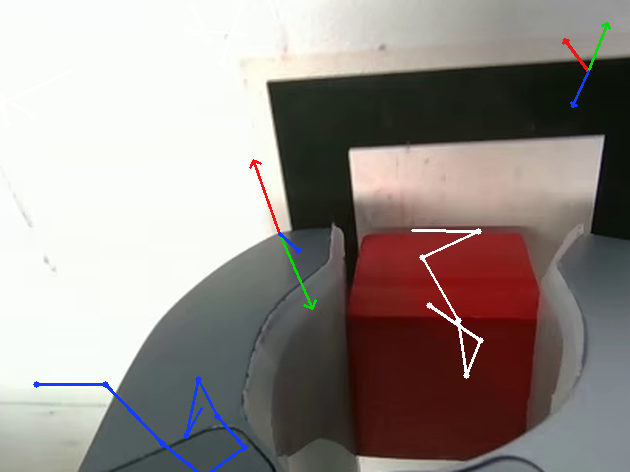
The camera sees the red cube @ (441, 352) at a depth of 121 mm.
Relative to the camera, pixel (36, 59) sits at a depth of 155 mm.
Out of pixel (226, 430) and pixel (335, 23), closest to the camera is pixel (226, 430).
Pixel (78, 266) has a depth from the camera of 186 mm.
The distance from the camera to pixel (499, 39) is 136 mm.
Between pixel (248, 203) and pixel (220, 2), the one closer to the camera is pixel (220, 2).
